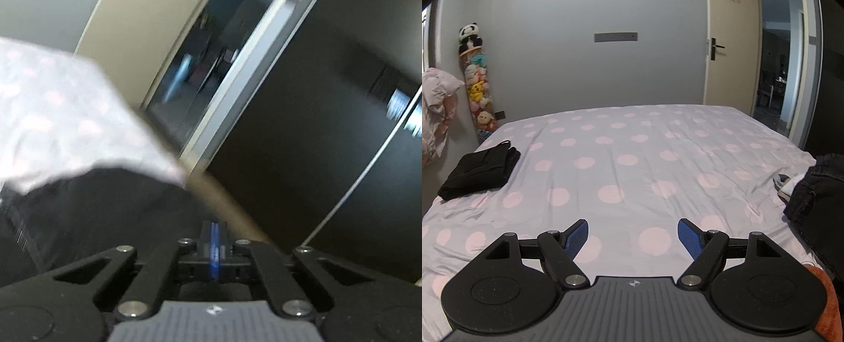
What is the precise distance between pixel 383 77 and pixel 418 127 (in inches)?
12.18

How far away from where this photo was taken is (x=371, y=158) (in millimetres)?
1210

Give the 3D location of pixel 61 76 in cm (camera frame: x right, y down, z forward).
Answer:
(-50.1, -31.1, 80.7)

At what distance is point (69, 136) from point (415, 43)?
1517mm

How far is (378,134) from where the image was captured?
1.186 m

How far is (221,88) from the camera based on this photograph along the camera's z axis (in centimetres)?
173.8

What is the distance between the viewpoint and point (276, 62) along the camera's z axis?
1.562 metres

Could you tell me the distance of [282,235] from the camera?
1.516 m

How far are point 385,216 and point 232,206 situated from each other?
923 mm

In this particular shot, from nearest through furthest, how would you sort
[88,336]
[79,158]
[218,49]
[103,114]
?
[88,336]
[79,158]
[103,114]
[218,49]

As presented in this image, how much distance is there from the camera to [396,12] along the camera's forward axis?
1065mm

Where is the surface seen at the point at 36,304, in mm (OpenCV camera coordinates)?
(-42, 33, 53)

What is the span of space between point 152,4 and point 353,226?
195.3 centimetres

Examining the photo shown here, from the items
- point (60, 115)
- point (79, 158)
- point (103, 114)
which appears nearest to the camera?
point (79, 158)

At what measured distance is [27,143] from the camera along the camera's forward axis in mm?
473

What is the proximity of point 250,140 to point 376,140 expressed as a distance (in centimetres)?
74.2

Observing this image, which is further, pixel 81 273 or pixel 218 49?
pixel 218 49

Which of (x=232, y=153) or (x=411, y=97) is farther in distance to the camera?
(x=232, y=153)

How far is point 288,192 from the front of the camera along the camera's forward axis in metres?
1.505

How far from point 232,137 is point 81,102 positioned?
44.77 inches

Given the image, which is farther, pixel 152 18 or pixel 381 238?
pixel 152 18

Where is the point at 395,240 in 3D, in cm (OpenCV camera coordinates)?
(88.4, 34.2, 111.2)

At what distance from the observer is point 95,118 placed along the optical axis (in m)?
0.712
